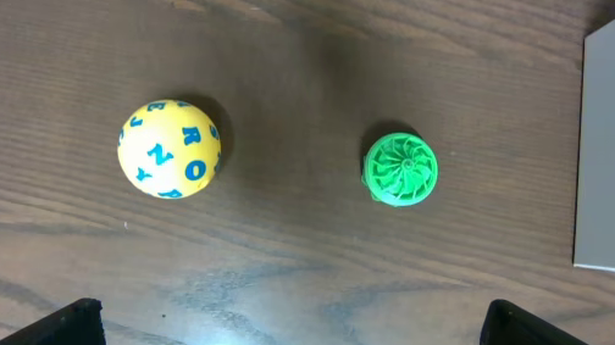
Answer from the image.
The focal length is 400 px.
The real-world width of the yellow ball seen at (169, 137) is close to 6 centimeters.
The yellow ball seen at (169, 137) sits 24 centimeters from the camera.
